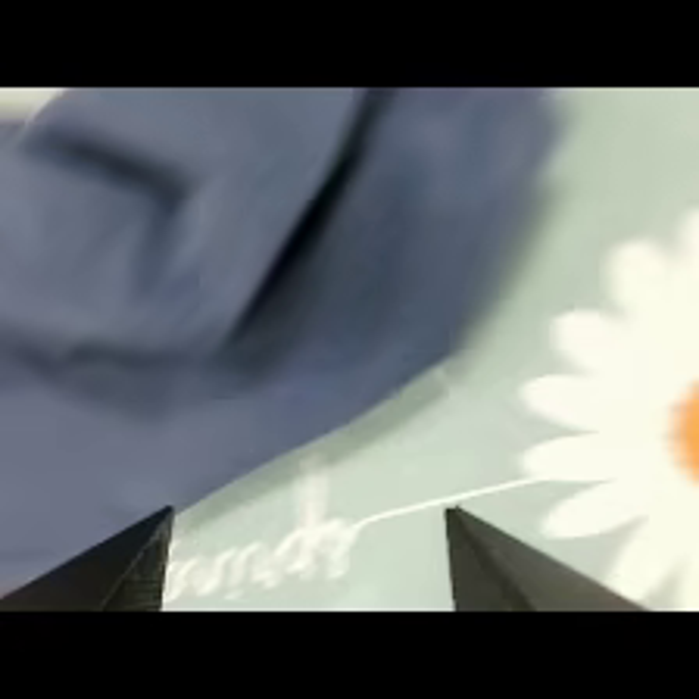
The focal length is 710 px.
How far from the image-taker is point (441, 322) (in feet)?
0.736

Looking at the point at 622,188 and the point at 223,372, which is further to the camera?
the point at 223,372

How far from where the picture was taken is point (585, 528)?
8.58 inches

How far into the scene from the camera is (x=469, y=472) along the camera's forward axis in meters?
0.231

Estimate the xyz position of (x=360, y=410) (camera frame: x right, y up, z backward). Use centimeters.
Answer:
(1.9, -0.7, -24.2)

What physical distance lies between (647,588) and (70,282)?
0.763ft

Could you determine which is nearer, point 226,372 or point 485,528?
point 485,528

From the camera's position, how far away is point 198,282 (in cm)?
25.9

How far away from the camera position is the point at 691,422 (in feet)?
0.654

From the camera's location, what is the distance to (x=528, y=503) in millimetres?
225

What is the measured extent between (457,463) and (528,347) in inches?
1.74

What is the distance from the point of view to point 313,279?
23.9cm

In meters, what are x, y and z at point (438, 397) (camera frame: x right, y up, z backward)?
(0.044, -0.003, -0.231)

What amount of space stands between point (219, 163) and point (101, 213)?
0.184 feet

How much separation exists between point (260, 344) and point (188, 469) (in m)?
0.062

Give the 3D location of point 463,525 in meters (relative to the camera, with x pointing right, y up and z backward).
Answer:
(0.040, -0.035, -0.181)

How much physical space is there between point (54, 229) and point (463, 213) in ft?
0.532

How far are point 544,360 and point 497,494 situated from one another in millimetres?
46

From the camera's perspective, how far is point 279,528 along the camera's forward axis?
0.268m

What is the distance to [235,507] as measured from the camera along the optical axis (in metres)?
0.275
